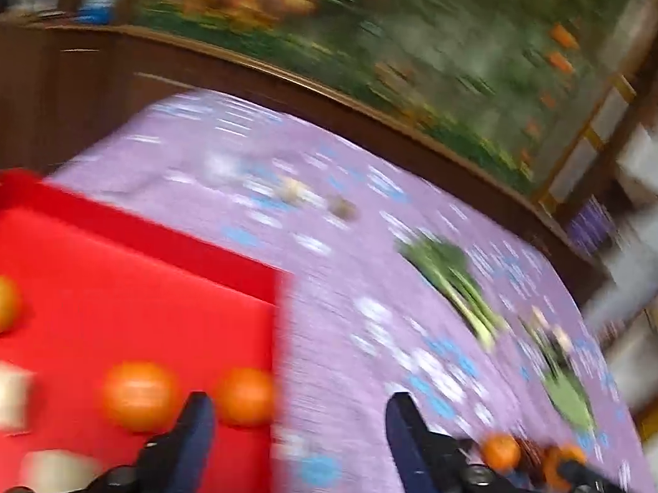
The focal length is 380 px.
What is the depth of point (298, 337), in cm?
29.3
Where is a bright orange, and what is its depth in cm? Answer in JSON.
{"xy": [245, 398], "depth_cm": 20.0}
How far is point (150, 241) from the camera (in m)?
0.262
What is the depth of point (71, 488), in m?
0.120
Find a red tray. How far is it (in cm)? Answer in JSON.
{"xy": [113, 286], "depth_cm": 23.7}
